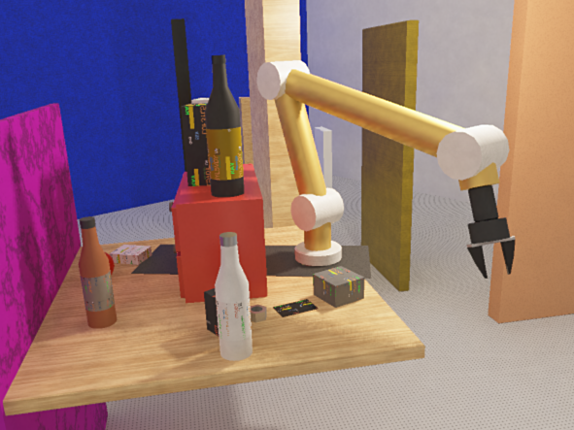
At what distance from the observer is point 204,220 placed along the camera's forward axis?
3.698 ft

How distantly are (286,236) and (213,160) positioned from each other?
527 mm

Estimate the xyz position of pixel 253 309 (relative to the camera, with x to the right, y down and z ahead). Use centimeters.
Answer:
(-7.2, 19.9, 110.3)

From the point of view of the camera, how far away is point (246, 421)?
171.6 centimetres

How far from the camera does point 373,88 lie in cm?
272.3

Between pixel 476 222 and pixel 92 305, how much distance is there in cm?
77.9

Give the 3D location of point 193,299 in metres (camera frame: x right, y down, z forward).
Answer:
(-0.212, 0.192, 1.175)

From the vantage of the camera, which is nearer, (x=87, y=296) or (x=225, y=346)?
(x=225, y=346)

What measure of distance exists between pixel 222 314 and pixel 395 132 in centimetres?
53.0

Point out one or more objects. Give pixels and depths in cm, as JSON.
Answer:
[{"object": "bottle", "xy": [223, 136], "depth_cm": 111.4}, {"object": "nut", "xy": [257, 313], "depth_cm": 107.6}, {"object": "box", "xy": [338, 286], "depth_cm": 112.3}]

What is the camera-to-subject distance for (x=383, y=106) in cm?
114.6

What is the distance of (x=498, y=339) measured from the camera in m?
2.18

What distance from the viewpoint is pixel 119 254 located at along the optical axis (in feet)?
4.64

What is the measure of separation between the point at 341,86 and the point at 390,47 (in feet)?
4.51

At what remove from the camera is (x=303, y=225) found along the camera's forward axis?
1.35m

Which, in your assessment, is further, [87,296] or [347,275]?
[347,275]

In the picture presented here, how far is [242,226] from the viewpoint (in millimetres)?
1141

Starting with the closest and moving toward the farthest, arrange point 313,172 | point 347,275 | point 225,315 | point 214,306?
point 225,315
point 214,306
point 347,275
point 313,172
